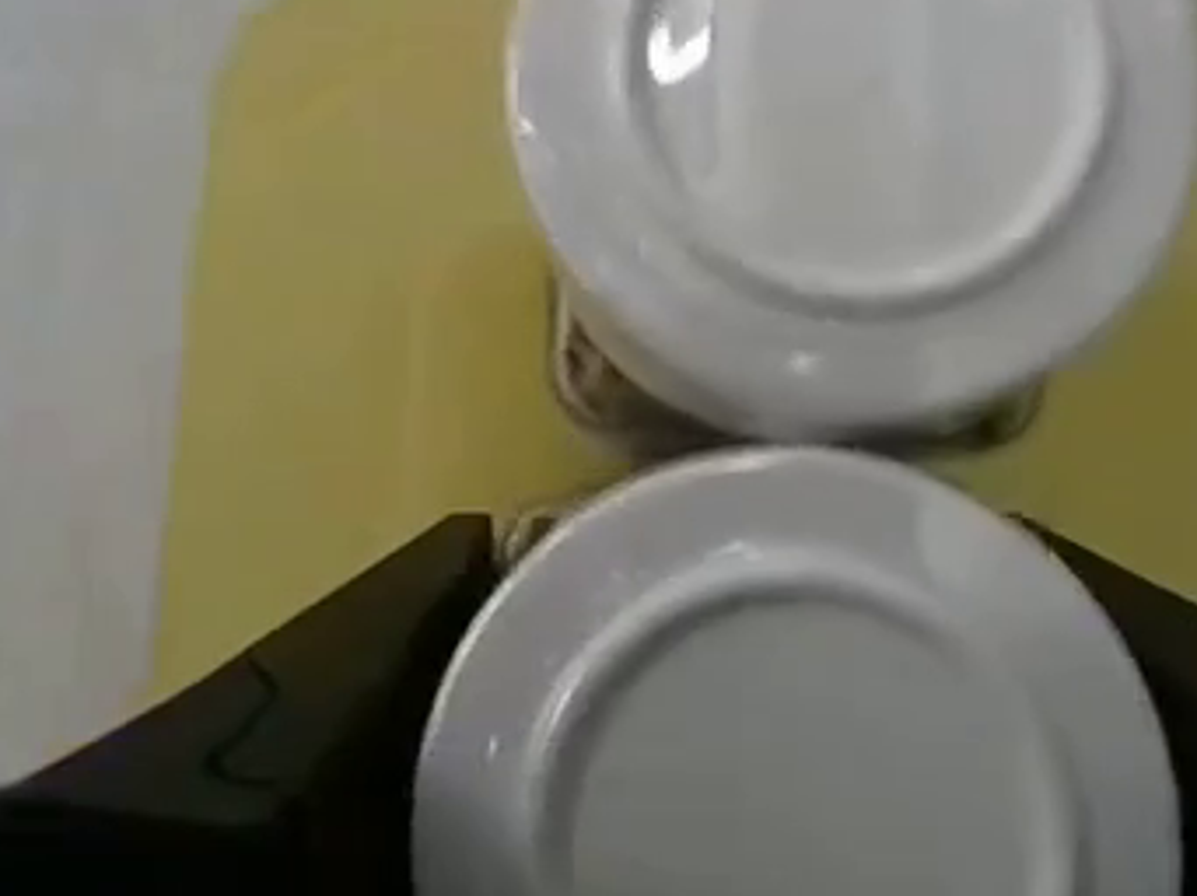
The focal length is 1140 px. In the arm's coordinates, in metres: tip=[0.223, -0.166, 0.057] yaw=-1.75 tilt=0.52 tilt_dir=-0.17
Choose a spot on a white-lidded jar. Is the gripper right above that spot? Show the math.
White-lidded jar: at (789, 764)
Spot straight below the gripper: (741, 571)
Gap right in the picture: about -0.001 m
Gap up in the picture: about -0.011 m
Picture right, in the arm's axes = (cos(yaw), sin(yaw)) = (cos(-1.75), sin(-1.75)) = (-0.178, -0.984)
Picture up, in the arm's axes = (-sin(yaw), cos(yaw)) = (0.984, -0.178)
Move = gap right * picture right + gap up * picture up = -0.001 * (-0.178, -0.984) + (-0.011) * (0.984, -0.178) = (-0.011, 0.003) m
Target = tip + move = (0.223, -0.166) + (-0.011, 0.003) = (0.212, -0.163) m
Length of the move = sqrt((-0.011)^2 + 0.003^2) = 0.011 m
Lined up (within 0.02 m)? 0.011 < 0.02, so yes
